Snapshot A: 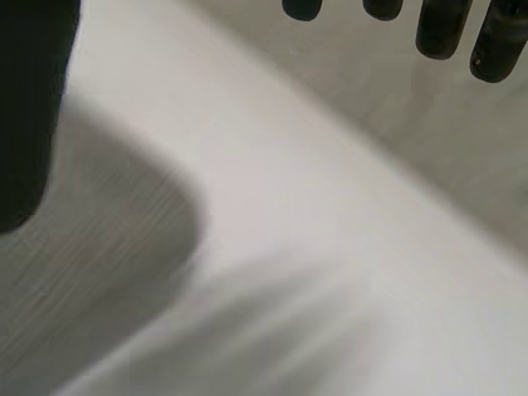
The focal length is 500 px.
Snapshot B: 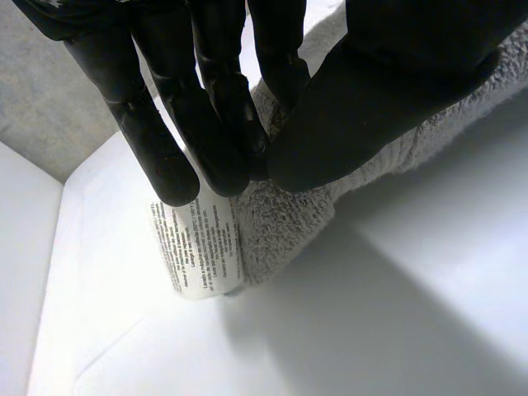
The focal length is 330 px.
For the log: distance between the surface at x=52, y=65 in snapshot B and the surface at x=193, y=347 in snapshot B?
61.7 cm
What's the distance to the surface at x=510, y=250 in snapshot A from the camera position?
59.5 cm
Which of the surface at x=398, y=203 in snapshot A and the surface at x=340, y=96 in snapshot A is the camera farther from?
the surface at x=340, y=96 in snapshot A
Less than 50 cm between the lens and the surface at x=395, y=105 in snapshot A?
no
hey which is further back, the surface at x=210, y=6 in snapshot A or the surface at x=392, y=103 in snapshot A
the surface at x=210, y=6 in snapshot A
